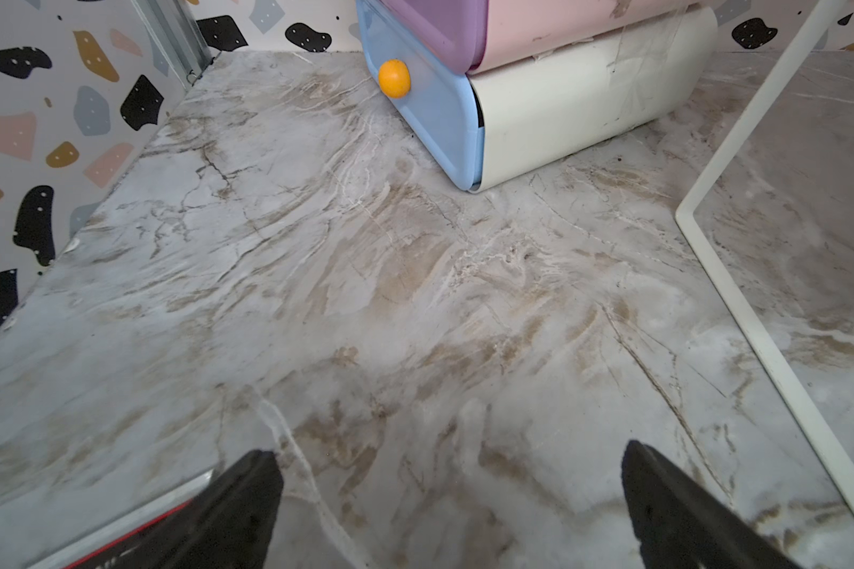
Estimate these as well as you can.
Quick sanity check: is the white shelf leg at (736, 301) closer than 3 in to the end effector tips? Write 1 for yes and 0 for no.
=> 0
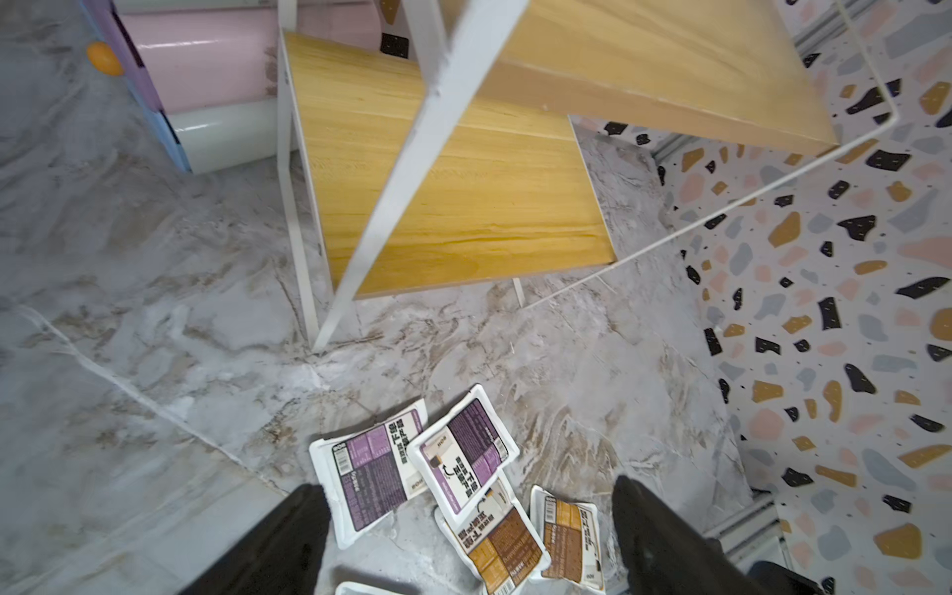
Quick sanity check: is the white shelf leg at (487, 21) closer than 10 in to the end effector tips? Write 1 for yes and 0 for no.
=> 1
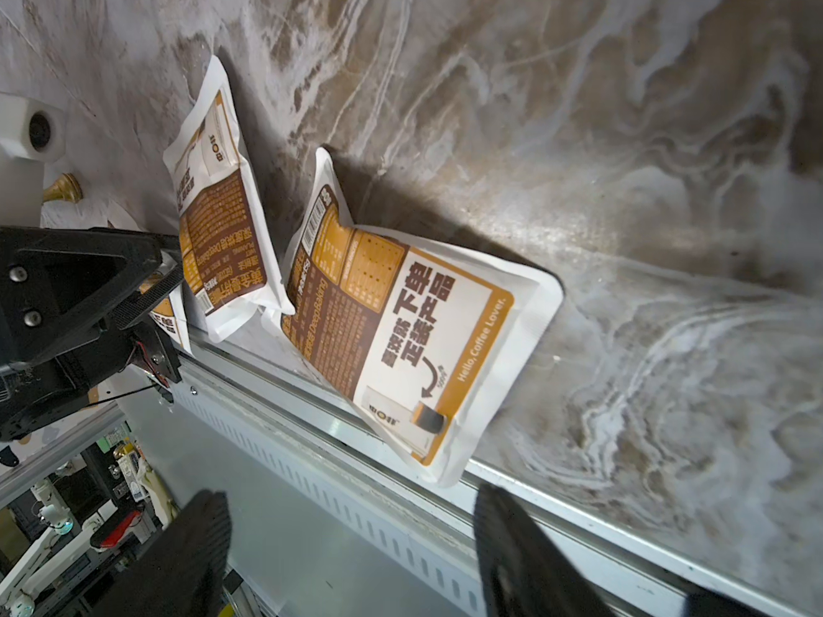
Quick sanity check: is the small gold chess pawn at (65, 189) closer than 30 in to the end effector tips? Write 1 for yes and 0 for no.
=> 1
